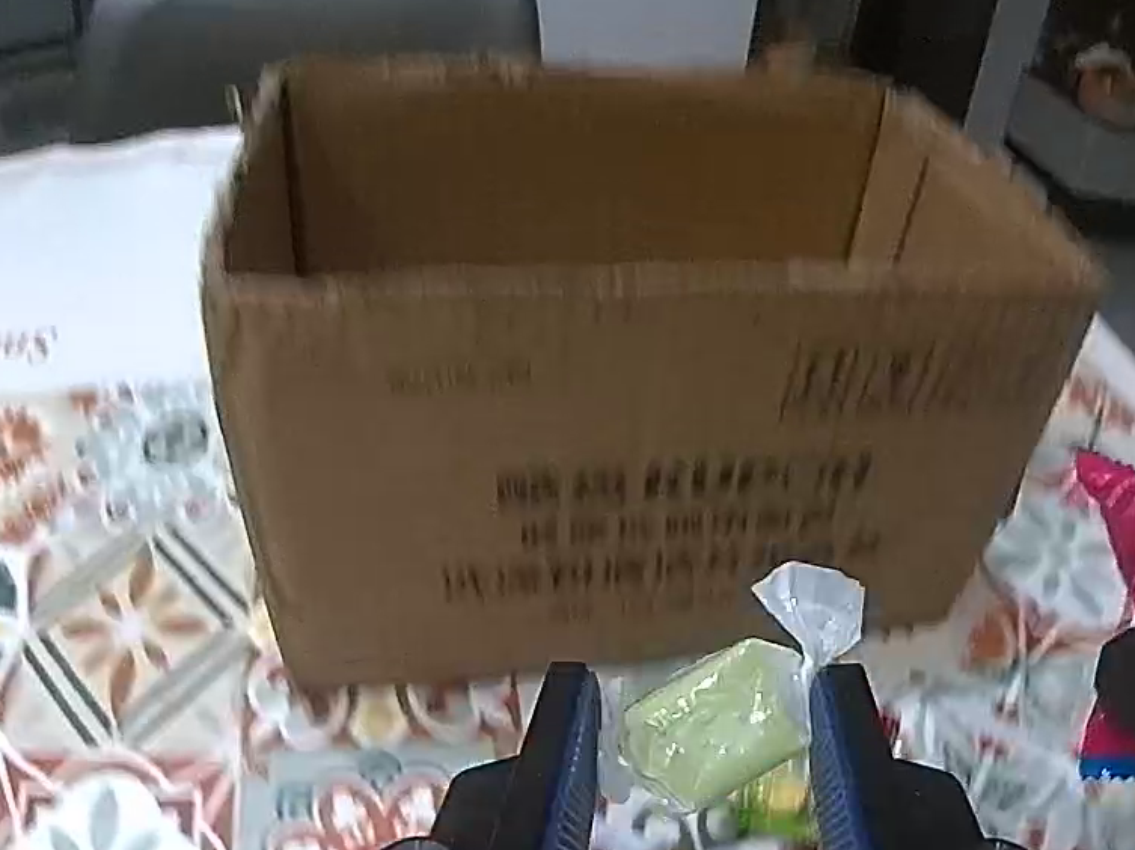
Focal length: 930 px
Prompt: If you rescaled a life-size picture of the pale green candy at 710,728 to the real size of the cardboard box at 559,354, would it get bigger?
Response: Yes

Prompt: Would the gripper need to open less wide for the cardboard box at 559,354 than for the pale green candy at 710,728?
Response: No

